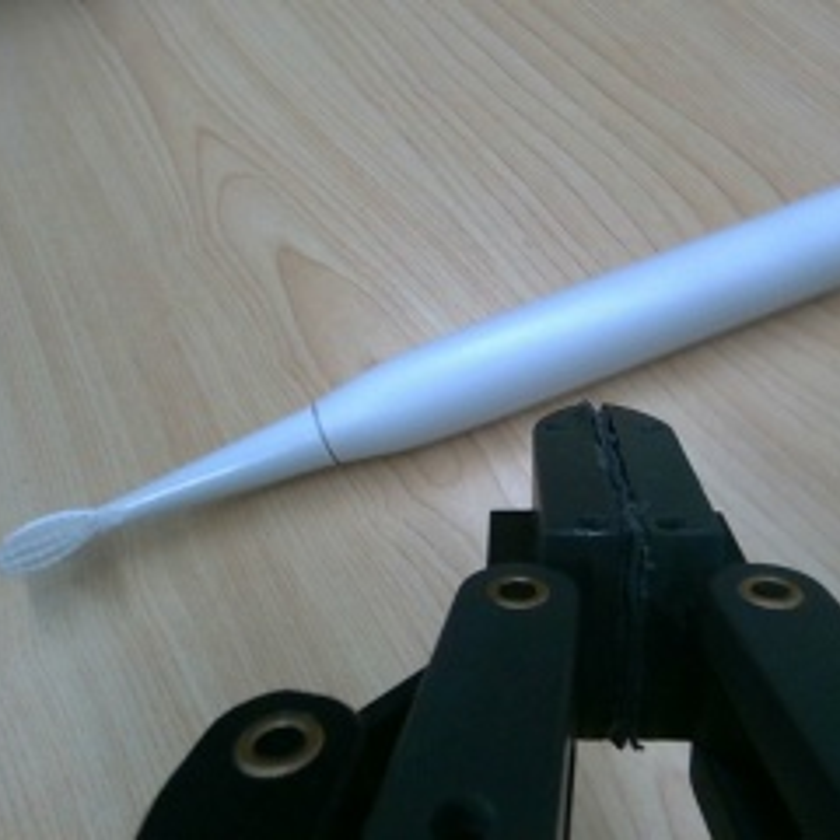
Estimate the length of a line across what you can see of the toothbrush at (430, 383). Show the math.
True size ≈ 2.4 cm
Endpoints: (418, 349), (451, 437)
Apparent size = √((451 - 418)² + (437 - 349)²) = 94 px
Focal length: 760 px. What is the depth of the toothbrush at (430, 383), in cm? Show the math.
Distance from the camera = focal length · true size / apparent size = 760 · 2.4 / 94 = 19.4 cm
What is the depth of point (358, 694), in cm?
16.7
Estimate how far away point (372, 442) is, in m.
0.185
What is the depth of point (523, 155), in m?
0.248
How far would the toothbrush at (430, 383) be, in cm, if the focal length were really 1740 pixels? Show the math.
Distance from the camera = focal length · true size / apparent size = 1740 · 2.4 / 94 = 44.4 cm
